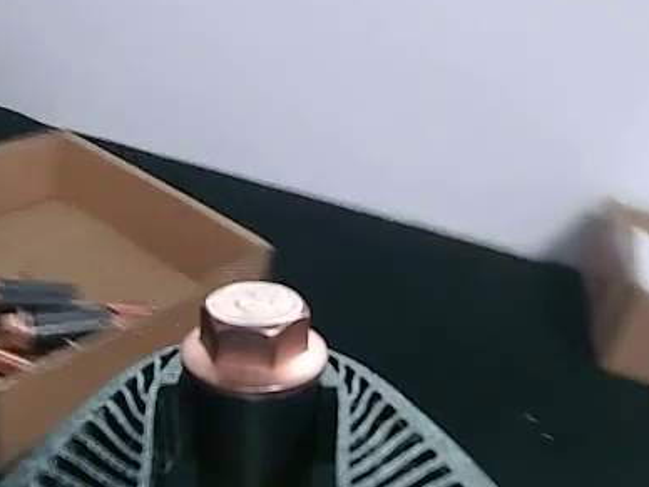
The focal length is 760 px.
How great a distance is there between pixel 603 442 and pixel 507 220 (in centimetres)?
16.7

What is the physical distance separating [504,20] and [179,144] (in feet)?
0.736

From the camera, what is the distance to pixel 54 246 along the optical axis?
40.4 cm

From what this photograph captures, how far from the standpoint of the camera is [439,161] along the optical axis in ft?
1.607

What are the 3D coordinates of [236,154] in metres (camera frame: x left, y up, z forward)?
(0.060, 0.061, 0.514)

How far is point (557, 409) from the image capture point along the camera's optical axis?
38.4 centimetres

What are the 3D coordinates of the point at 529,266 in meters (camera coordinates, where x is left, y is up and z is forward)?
(-0.134, -0.015, 0.510)

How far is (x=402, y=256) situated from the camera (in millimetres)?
492

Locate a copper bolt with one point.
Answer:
[255,330]

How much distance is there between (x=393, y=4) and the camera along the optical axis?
45.5cm

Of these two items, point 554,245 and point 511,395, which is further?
point 554,245

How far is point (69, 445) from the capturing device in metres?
0.099

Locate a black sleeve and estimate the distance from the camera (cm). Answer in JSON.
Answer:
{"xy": [248, 481], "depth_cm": 11.2}

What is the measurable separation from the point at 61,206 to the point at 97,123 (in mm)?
104

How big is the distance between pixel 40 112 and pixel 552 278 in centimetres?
36.7

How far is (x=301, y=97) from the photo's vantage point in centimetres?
49.0

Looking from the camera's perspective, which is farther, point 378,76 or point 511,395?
point 378,76

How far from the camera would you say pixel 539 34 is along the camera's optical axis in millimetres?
444
